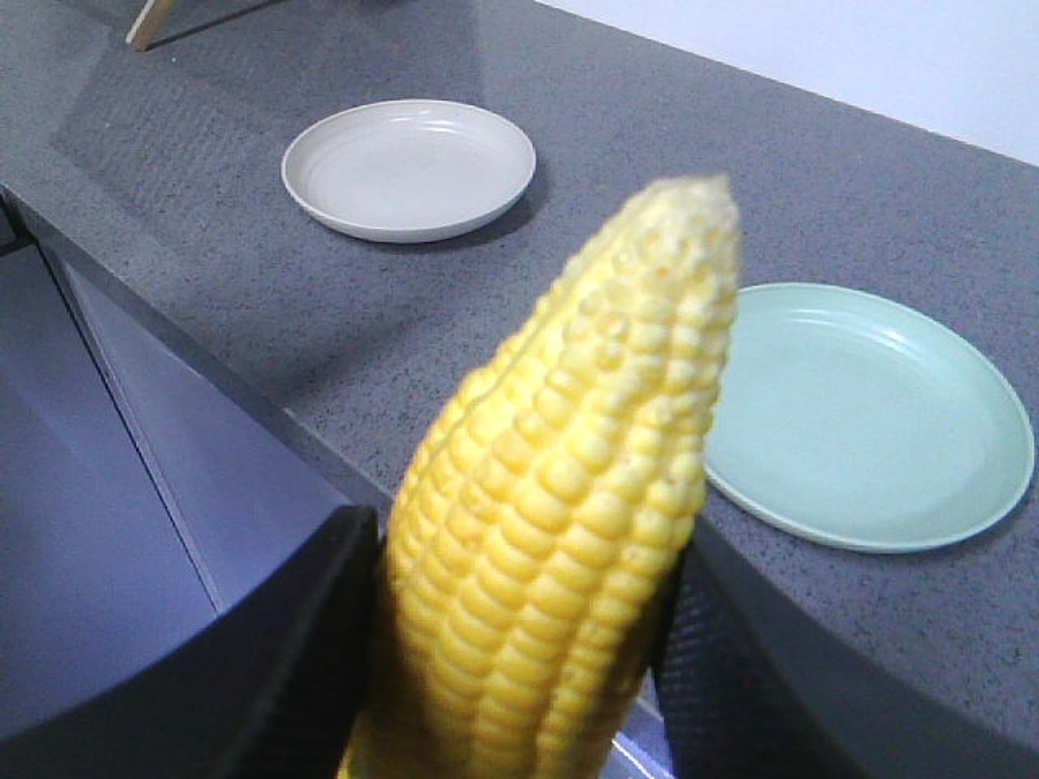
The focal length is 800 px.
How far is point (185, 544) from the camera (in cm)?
102.6
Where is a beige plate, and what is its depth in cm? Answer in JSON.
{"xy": [409, 167], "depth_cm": 69.2}
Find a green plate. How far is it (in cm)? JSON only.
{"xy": [869, 414], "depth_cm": 48.4}
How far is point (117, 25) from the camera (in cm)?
91.6
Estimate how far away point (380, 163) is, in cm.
69.9
